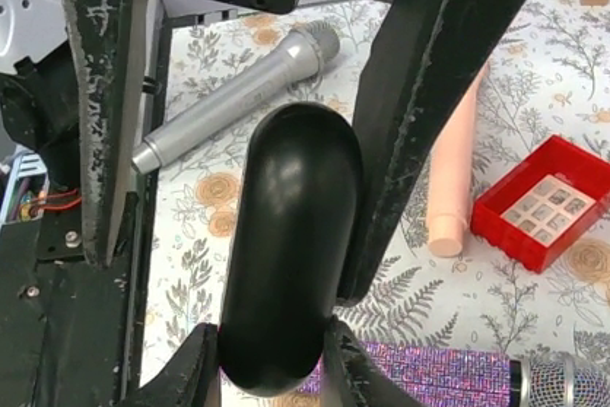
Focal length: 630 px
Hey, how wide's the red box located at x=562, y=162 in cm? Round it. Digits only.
7

